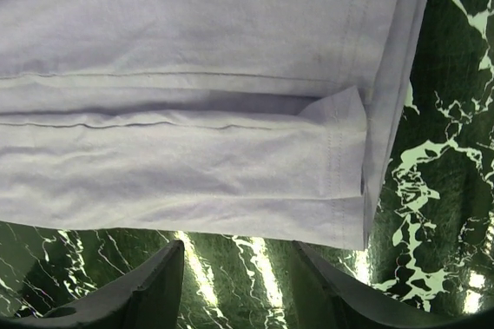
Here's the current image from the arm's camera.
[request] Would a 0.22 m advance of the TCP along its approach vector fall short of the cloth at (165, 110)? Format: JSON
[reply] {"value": false}
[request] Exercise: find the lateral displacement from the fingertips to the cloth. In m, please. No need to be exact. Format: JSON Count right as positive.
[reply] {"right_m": -0.04}
